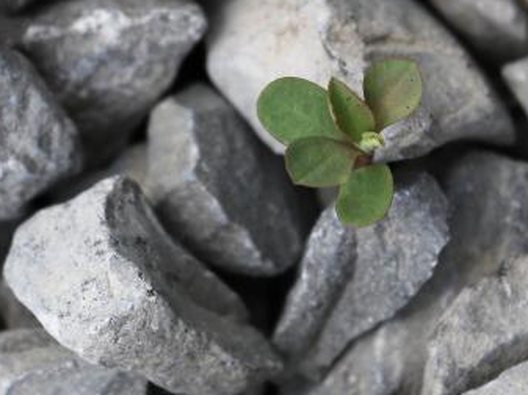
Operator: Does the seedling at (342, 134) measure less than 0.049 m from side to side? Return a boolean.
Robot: true
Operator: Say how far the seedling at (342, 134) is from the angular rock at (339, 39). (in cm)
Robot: 2.0 cm
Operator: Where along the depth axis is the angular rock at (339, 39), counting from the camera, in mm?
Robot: 250 mm
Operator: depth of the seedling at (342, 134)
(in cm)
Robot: 23.7 cm
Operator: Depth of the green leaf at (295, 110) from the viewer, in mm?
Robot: 235 mm
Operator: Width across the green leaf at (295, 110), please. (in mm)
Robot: 10 mm
